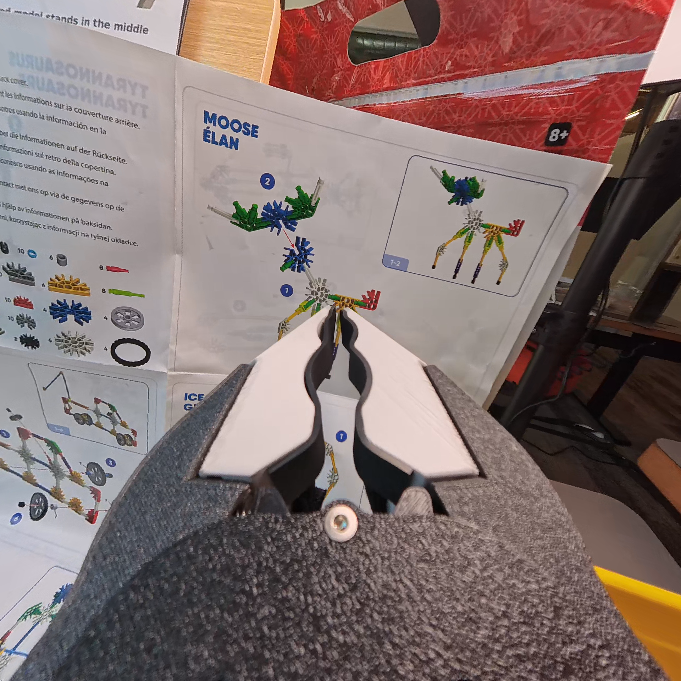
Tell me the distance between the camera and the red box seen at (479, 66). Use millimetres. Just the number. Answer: 137
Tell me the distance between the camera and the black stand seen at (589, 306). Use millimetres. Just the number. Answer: 250
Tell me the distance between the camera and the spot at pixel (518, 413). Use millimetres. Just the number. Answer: 297
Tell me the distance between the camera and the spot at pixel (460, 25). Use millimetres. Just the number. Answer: 135
